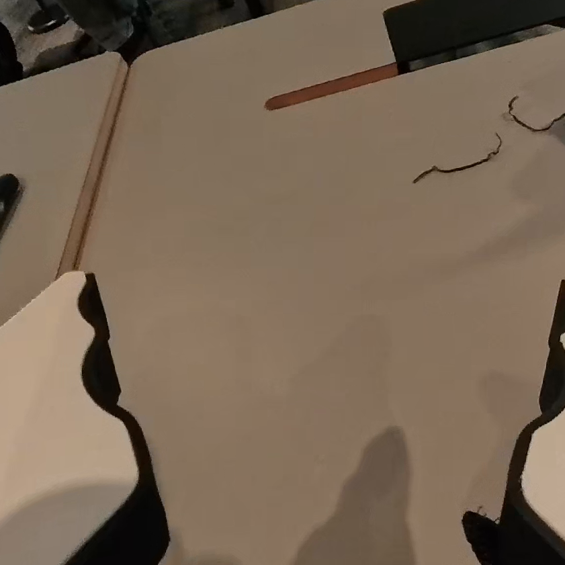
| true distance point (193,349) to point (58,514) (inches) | 10.6 |
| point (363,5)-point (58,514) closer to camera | point (58,514) |
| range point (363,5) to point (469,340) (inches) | 15.8 |
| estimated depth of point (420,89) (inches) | 16.9 |
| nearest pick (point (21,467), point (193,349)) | point (21,467) |
